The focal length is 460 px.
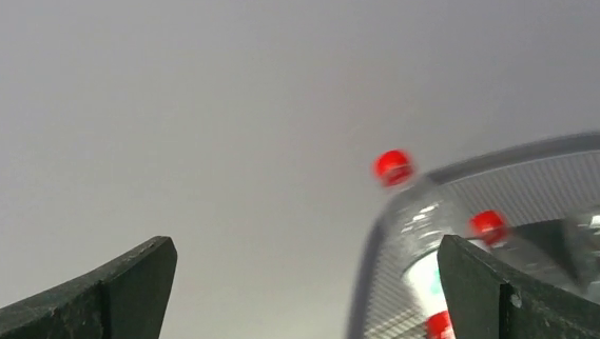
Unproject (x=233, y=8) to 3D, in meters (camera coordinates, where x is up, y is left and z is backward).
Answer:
(0.125, 0.051, -0.363)

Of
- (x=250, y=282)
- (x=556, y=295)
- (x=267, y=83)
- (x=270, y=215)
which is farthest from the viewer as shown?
(x=250, y=282)

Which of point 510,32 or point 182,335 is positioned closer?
point 510,32

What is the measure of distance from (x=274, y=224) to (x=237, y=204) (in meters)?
0.051

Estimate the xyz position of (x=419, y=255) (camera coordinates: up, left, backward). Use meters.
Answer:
(-0.061, -0.084, -0.316)

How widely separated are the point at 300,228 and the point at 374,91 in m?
0.186

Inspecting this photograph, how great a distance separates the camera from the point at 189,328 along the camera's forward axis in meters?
0.624

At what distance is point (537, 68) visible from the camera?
1.350 feet

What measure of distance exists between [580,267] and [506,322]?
11.21 inches

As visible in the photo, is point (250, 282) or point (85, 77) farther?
point (250, 282)

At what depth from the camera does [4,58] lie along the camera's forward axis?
1.204ft

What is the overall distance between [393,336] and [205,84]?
0.259 meters

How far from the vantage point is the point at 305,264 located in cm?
56.2

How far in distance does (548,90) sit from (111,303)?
17.46 inches

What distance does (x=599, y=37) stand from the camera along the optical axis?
397mm

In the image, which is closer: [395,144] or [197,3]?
[197,3]

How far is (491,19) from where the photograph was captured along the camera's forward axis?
37.8cm

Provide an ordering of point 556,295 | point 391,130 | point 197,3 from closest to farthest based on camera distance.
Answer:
1. point 556,295
2. point 197,3
3. point 391,130

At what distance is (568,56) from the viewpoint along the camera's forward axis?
0.406 metres

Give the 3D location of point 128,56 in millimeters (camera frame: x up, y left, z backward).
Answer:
(90, 137, -376)

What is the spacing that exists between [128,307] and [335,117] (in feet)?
1.083

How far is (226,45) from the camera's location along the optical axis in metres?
0.379

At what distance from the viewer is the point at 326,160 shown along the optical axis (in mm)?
456
